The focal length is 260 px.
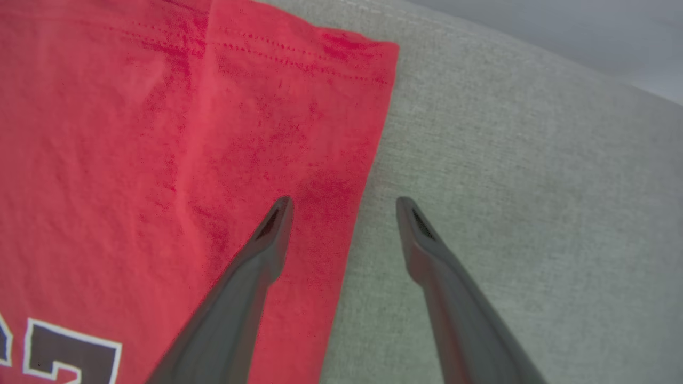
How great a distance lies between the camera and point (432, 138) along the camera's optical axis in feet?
0.469

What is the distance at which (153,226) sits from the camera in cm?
13.5

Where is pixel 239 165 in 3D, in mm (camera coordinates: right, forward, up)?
(-51, 132, 12)

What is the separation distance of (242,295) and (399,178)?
98 millimetres

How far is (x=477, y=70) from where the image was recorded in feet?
0.473

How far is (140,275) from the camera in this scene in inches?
5.24

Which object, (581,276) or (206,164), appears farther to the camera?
(581,276)

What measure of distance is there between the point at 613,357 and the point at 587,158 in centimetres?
14.2

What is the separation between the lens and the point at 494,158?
14.6 centimetres

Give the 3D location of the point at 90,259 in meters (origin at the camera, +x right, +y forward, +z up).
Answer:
(-0.130, 0.130, -0.037)

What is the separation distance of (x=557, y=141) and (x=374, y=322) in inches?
5.83

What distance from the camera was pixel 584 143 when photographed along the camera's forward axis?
151mm

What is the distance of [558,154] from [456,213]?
0.246 feet

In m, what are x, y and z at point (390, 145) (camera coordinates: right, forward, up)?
(0.027, 0.141, 0.023)

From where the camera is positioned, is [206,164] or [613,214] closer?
[206,164]

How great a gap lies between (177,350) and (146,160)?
10.8 cm

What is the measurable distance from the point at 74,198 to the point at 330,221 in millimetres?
134

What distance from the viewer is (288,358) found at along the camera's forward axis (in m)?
0.131

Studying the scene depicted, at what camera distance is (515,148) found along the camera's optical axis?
0.482 ft

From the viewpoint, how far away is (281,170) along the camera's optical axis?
0.132m

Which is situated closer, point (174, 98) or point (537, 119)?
point (174, 98)
